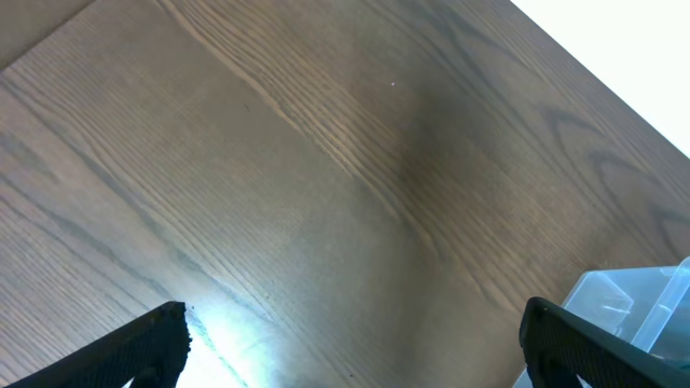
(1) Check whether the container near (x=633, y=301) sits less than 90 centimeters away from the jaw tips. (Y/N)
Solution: Y
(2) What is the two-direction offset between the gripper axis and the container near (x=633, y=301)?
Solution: right by 29.9 centimeters / down by 18.7 centimeters
